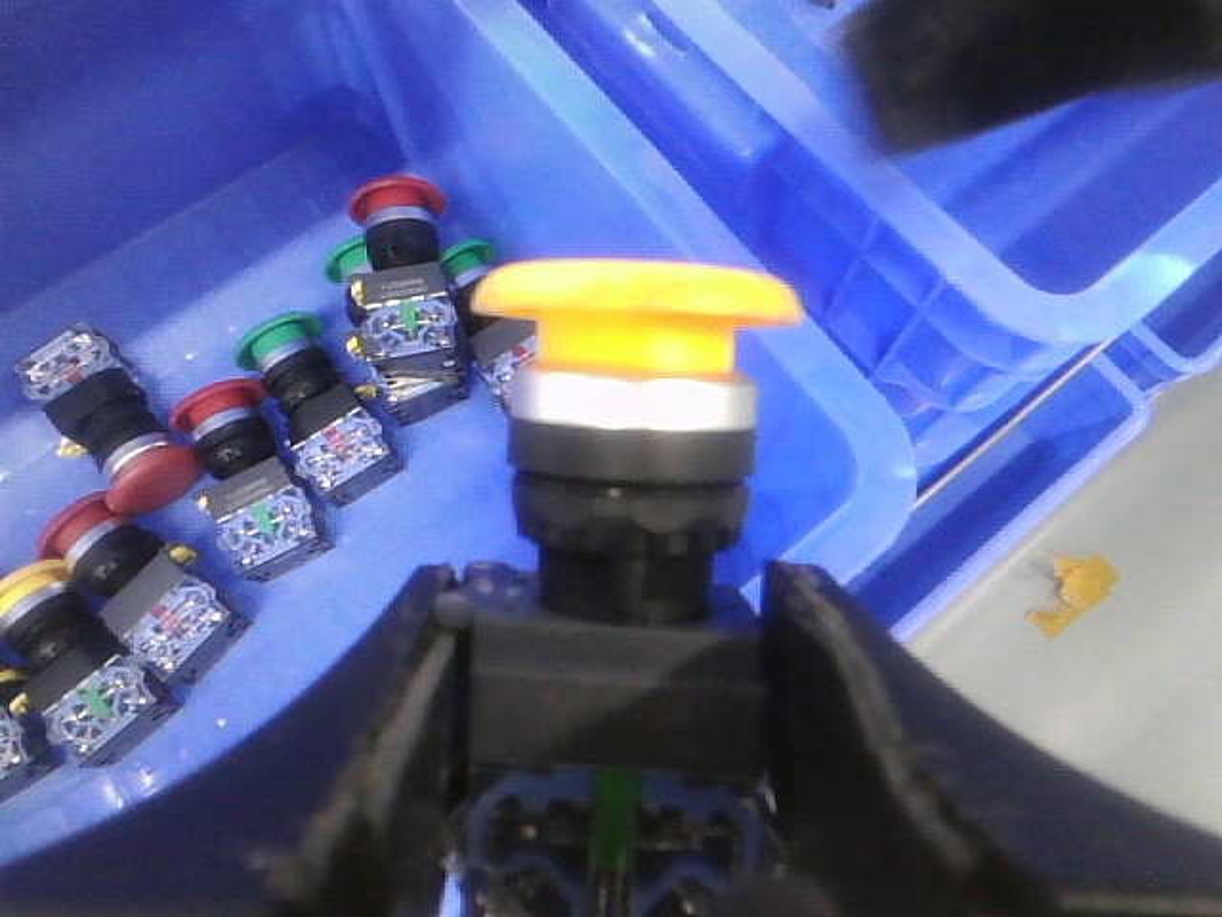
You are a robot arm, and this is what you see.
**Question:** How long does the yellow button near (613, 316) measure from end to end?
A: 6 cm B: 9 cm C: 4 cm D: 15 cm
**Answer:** C: 4 cm

